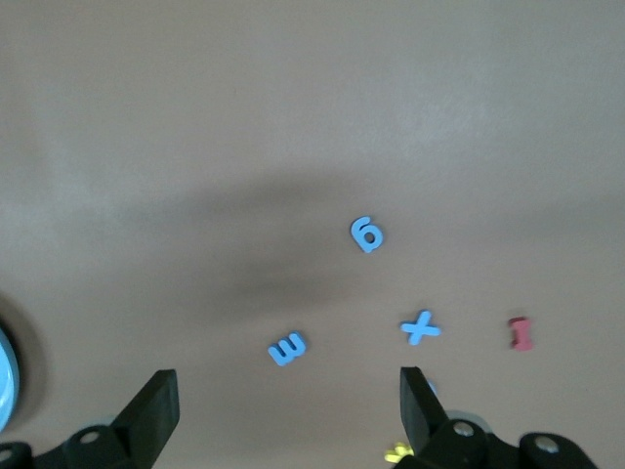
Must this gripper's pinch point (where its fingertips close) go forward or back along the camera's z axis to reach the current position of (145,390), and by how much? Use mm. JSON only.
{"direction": "back", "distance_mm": 34}

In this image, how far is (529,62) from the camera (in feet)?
1.063

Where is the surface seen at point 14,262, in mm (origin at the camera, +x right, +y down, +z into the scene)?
(-328, 29, 408)

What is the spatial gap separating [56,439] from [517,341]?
1.749ft

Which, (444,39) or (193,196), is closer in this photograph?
(444,39)

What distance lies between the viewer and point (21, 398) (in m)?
0.442

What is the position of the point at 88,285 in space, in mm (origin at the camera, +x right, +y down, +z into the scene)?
(-245, 54, 406)

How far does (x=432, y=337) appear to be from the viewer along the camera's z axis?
38.0cm

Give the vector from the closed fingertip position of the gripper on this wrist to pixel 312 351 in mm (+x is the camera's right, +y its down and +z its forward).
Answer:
(8, 61, 232)

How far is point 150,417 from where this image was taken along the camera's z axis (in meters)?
0.124

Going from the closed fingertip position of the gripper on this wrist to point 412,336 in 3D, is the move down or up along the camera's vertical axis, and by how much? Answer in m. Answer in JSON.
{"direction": "down", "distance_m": 0.041}

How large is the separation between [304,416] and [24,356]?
328 millimetres

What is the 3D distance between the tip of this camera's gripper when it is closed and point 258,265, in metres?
0.226

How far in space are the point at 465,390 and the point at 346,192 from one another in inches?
9.37

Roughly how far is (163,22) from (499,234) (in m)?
0.370

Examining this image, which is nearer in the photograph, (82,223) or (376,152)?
(376,152)

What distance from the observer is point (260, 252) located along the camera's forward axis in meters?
0.380

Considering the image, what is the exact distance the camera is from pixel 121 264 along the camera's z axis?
397 mm

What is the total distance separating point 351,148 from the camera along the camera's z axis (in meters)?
0.352

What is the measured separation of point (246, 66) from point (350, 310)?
25.4 cm

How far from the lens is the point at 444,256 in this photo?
1.193 feet

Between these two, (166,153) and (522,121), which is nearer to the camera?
(522,121)

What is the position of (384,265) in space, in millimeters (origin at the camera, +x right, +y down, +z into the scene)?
(68, 29, 371)

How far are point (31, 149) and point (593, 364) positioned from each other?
60.4 centimetres

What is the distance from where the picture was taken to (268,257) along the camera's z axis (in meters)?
0.380
